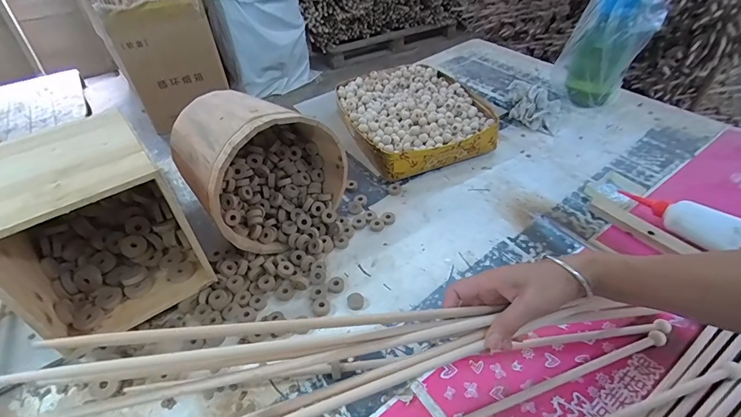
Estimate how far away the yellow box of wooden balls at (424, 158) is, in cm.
88.2
